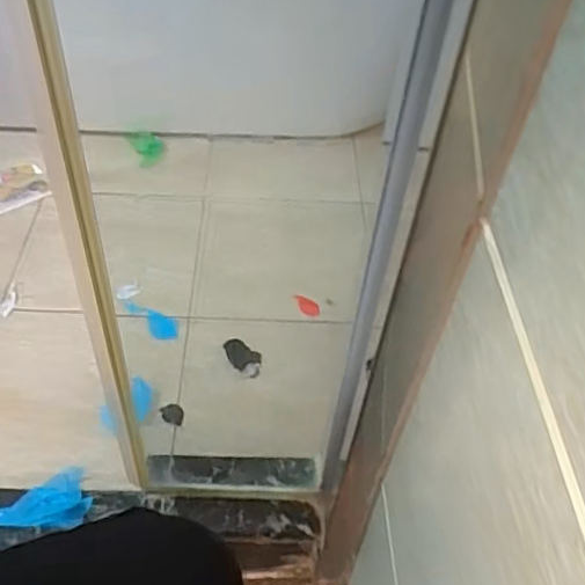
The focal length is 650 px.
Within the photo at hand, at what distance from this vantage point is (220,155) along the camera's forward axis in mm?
1341

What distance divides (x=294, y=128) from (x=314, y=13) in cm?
46.0

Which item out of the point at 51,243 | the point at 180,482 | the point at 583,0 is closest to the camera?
the point at 583,0

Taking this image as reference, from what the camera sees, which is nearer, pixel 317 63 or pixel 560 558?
pixel 560 558

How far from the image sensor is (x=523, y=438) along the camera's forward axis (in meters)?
0.295

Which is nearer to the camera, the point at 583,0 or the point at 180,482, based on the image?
the point at 583,0

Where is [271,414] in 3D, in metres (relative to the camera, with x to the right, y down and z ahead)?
(-0.030, 0.172, 0.921)

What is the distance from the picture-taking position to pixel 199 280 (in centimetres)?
110.5

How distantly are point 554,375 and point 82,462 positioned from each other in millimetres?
701

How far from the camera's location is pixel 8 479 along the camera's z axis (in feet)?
2.710

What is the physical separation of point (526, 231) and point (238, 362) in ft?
2.321

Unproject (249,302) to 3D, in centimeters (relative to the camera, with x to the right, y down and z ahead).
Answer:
(-7.0, 1.7, 106.6)

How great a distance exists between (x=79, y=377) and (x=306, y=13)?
581 mm

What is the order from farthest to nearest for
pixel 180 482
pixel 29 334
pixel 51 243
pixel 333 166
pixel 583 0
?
pixel 333 166, pixel 51 243, pixel 29 334, pixel 180 482, pixel 583 0

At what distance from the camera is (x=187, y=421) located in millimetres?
911

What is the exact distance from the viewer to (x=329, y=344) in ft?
3.257

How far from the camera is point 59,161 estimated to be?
43.0 centimetres

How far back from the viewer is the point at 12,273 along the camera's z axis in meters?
1.060

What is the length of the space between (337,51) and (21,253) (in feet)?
2.014

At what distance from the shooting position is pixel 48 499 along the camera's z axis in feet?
2.630

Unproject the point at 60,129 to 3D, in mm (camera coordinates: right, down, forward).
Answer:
(-150, -106, 420)

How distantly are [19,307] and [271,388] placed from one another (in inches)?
16.88

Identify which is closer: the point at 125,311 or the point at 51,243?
the point at 125,311
